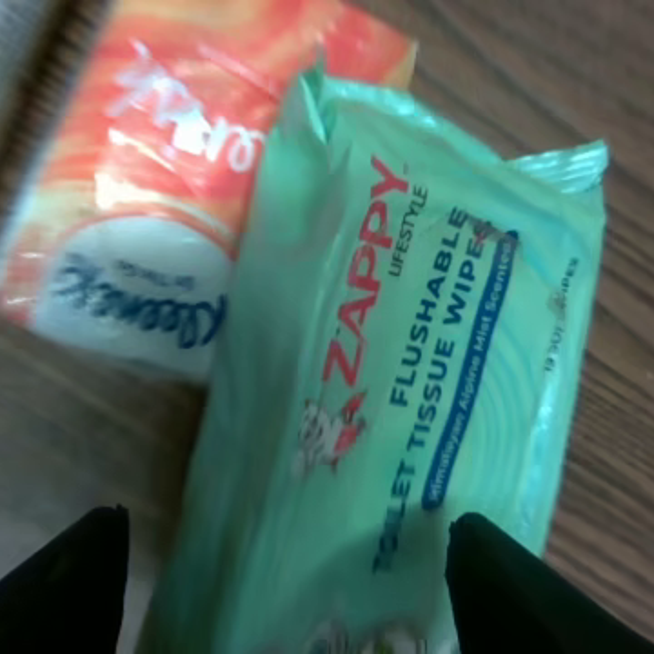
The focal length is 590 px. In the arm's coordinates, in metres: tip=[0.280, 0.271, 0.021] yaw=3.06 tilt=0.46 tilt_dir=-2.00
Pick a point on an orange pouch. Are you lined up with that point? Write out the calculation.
Orange pouch: at (118, 246)
Going straight down, the gripper lands at: (291, 541)
Offset right in the picture ≈ -0.027 m
Offset up in the picture ≈ 0.048 m
Picture right, in the arm's axes = (cos(yaw), sin(yaw)) = (cos(3.06), sin(3.06)) = (-0.997, 0.082)
Picture up, in the arm's axes = (-sin(yaw), cos(yaw)) = (-0.082, -0.997)
Move = offset right × picture right + offset up × picture up = -0.027 × (-0.997, 0.082) + 0.048 × (-0.082, -0.997) = (0.023, -0.050) m
Goal = tip + move = (0.280, 0.271) + (0.023, -0.050) = (0.303, 0.221) m
Distance to move = √(0.023² + (-0.050)²) = 0.055 m
Lined up (within 0.02 m)? 0.055 ≥ 0.02, so no
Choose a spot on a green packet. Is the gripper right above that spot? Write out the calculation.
Green packet: at (400, 351)
Going straight down, the gripper lands at: (291, 541)
Offset right in the picture ≈ 0.016 m
Offset up in the picture ≈ 0.031 m
Picture right, in the arm's axes = (cos(yaw), sin(yaw)) = (cos(3.06), sin(3.06)) = (-0.997, 0.082)
Picture up, in the arm's axes = (-sin(yaw), cos(yaw)) = (-0.082, -0.997)
Move = offset right × picture right + offset up × picture up = 0.016 × (-0.997, 0.082) + 0.031 × (-0.082, -0.997) = (-0.018, -0.030) m
Goal = tip + move = (0.280, 0.271) + (-0.018, -0.030) = (0.262, 0.241) m
Distance to move = √((-0.018)² + (-0.030)²) = 0.035 m
Lined up (within 0.02 m)? 0.035 ≥ 0.02, so no
